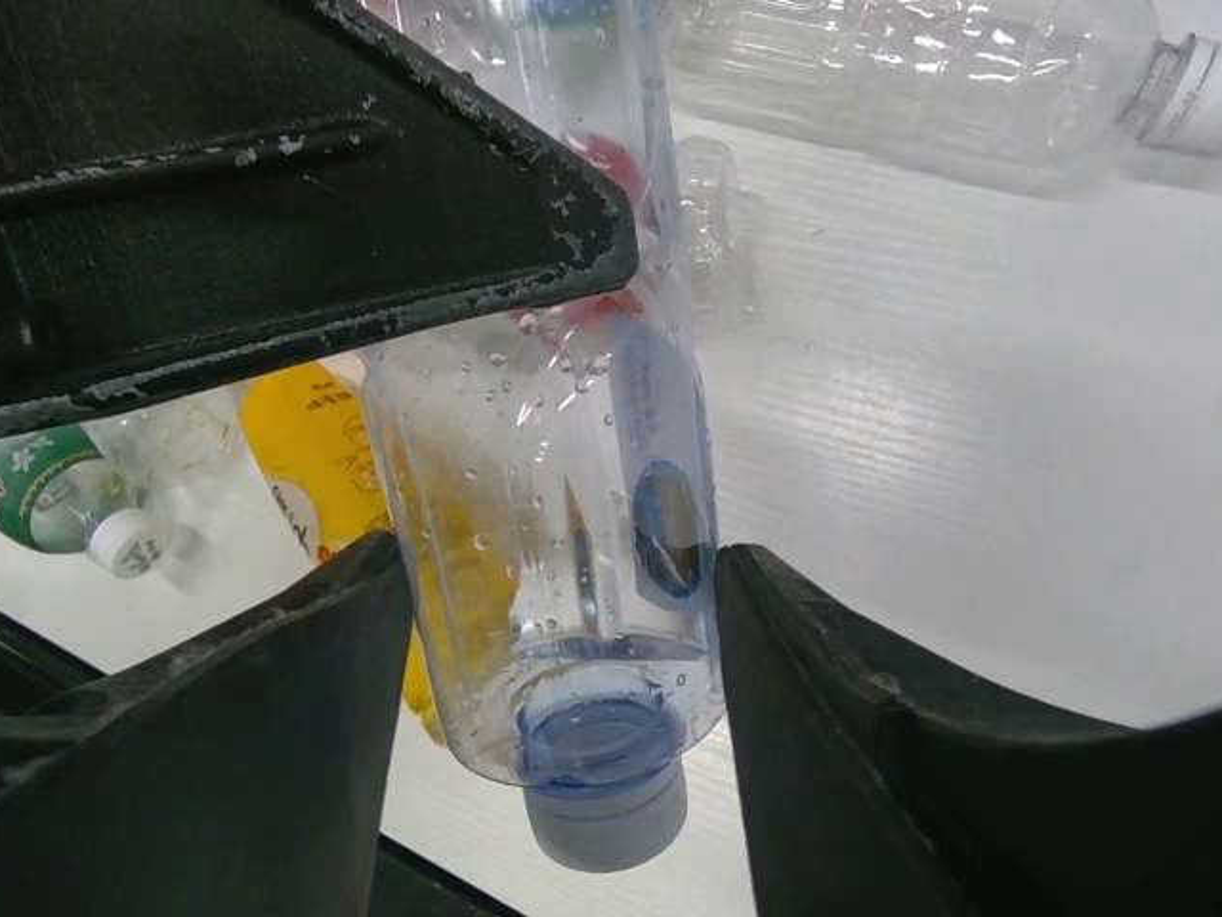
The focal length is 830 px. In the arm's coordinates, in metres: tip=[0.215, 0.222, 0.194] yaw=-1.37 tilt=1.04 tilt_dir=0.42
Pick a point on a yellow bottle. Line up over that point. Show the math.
Yellow bottle: at (300, 405)
Spot straight below the gripper: (564, 555)
Error right in the image: about -0.175 m
Error up in the image: about 0.062 m
Image right, in the arm's axes = (cos(yaw), sin(yaw)) = (cos(-1.37), sin(-1.37)) = (0.199, -0.980)
Image up, in the arm's axes = (-sin(yaw), cos(yaw)) = (0.980, 0.199)
Move = error right * image right + error up * image up = -0.175 * (0.199, -0.980) + 0.062 * (0.980, 0.199) = (0.026, 0.184) m
New position = tip + move = (0.215, 0.222) + (0.026, 0.184) = (0.241, 0.406) m
Distance to move = sqrt(0.026^2 + 0.184^2) = 0.186 m
Lined up already (within 0.02 m)? 0.186 >= 0.02, so no
